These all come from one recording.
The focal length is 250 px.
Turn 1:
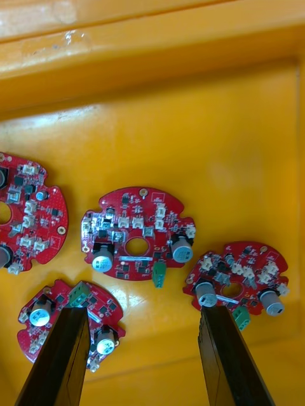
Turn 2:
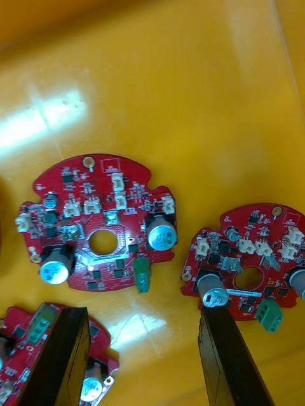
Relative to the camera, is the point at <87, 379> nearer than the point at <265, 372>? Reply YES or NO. YES
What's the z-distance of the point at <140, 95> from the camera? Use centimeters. 14.5
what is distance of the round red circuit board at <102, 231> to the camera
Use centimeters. 15.6
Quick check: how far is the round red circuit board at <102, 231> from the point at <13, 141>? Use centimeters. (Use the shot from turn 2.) 7.3
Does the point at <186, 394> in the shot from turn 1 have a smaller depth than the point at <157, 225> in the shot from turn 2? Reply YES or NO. NO
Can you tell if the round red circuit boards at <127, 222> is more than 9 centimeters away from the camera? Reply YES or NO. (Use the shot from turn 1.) YES
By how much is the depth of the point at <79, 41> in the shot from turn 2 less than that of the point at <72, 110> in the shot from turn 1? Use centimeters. 4.5
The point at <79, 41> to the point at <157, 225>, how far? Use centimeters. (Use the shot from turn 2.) 11.0
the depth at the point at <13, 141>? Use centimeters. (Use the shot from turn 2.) 14.3
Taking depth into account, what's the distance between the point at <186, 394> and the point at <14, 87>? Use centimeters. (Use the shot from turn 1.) 28.6
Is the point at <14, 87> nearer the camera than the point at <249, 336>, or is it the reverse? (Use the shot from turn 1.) point at <14, 87>
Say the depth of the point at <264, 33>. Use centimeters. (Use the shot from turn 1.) 12.4
